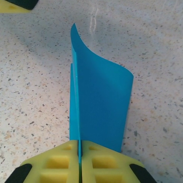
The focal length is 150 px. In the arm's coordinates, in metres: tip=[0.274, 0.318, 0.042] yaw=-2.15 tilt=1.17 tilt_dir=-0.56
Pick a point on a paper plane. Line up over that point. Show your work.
Paper plane: pixel (100, 103)
Going straight down, the gripper lands at: (82, 164)
Gap right in the picture ≈ 0.019 m
Gap up in the picture ≈ 0.057 m
Picture right, in the arm's axes = (cos(yaw), sin(yaw)) = (cos(-2.15), sin(-2.15)) = (-0.547, -0.837)
Picture up, in the arm's axes = (-sin(yaw), cos(yaw)) = (0.837, -0.547)
Move = gap right * picture right + gap up * picture up = 0.019 * (-0.547, -0.837) + 0.057 * (0.837, -0.547) = (0.037, -0.047) m
Goal = tip + move = (0.274, 0.318) + (0.037, -0.047) = (0.311, 0.271) m
Distance to move = sqrt(0.037^2 + (-0.047)^2) = 0.060 m
Lined up to begin with (within 0.02 m)? 0.060 >= 0.02, so no
